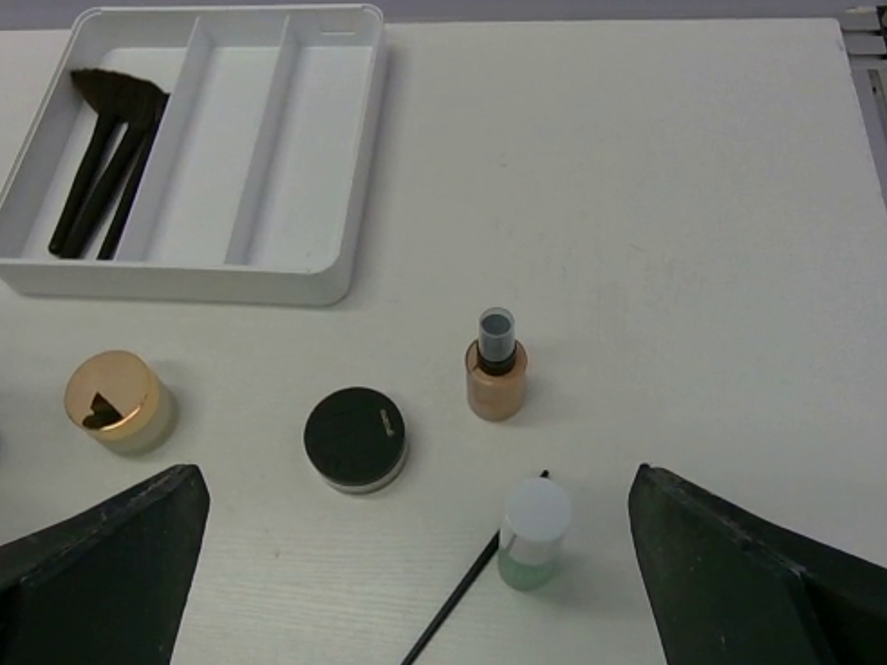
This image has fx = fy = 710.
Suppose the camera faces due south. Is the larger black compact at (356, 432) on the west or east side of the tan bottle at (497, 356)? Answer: east
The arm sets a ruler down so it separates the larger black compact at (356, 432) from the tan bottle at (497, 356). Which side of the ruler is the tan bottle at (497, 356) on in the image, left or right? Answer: right
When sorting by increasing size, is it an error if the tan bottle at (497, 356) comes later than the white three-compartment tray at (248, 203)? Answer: yes
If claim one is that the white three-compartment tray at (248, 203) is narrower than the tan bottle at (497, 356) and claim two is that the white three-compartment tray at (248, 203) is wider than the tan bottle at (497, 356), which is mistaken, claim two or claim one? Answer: claim one
